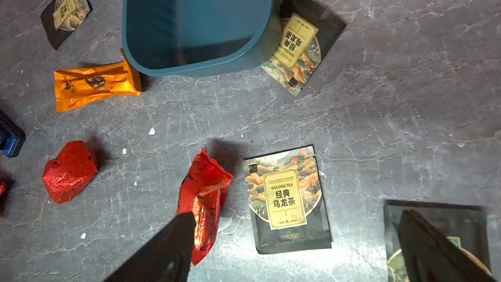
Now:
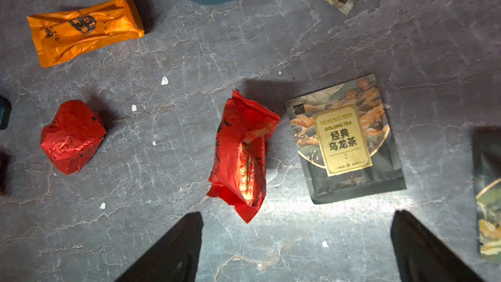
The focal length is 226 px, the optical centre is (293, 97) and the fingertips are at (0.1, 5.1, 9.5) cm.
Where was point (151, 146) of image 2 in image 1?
[133, 186]
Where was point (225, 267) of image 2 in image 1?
out of view
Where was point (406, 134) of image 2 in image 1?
[335, 199]
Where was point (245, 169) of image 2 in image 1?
[197, 218]
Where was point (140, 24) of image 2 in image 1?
[139, 86]
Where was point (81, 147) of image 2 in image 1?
[75, 183]
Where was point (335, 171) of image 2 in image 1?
[277, 226]
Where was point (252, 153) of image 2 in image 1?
[206, 204]
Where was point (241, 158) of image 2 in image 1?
[195, 208]
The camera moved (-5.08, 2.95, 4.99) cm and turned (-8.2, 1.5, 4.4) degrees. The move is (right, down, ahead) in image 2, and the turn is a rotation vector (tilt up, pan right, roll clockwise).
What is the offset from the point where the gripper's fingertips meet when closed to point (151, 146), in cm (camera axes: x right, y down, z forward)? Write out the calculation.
Same point in image 1: (133, 186)
Lens distortion: small, but non-square pixels can throw off triangulation
Depth ≈ 24.2 cm
Right of the camera ≈ -15.1 cm
Down from the camera ≈ 4.9 cm
From the fingertips = (right, down, depth) − fingertips = (-15.1, 4.9, 24.2) − (0.1, 5.1, 9.5) = (-15.2, -0.2, 14.7) cm
Between the fingers? no
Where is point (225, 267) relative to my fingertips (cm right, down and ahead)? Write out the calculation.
Same point in image 1: out of view, so can't triangulate
Depth ≈ 22.3 cm
Right of the camera ≈ -6.7 cm
Down from the camera ≈ 15.6 cm
From the fingertips = (right, down, depth) − fingertips = (-6.7, 15.6, 22.3) − (0.1, 5.1, 9.5) = (-6.8, 10.5, 12.8) cm
Between the fingers? no
